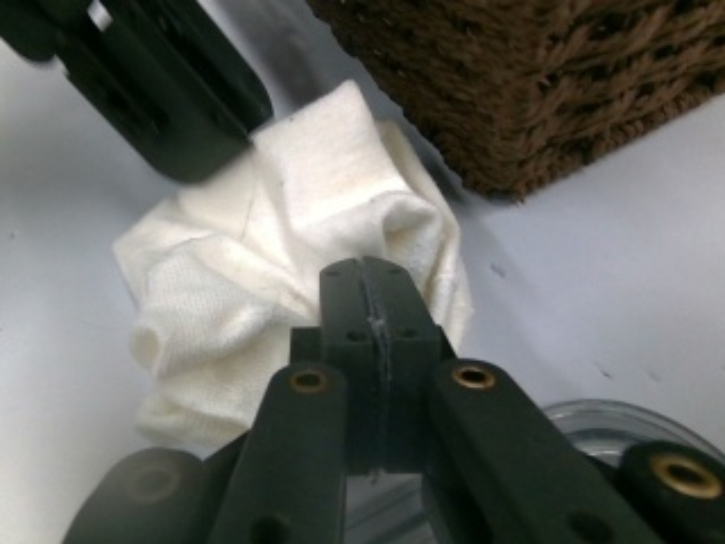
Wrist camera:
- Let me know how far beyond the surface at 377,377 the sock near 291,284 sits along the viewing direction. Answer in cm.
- About 2 cm.
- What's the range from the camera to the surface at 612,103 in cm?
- About 13 cm.
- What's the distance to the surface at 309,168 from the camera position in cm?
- About 10 cm.
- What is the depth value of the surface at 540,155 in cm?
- About 13 cm.
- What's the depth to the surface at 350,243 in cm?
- About 10 cm.
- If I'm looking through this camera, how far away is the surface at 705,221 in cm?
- About 14 cm.
